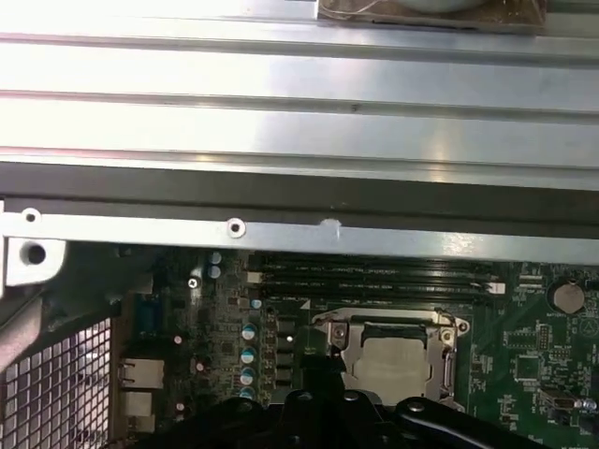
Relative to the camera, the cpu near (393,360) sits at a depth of 0.24 m.
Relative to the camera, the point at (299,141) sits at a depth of 0.27 m.
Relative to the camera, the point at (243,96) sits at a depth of 0.27 m.
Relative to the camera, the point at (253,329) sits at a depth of 0.24 m.
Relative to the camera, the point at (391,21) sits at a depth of 0.26 m.
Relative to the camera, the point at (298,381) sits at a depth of 0.24 m.
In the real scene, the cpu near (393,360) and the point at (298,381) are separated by 0.06 m, point to point.
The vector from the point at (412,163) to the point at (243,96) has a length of 0.13 m.
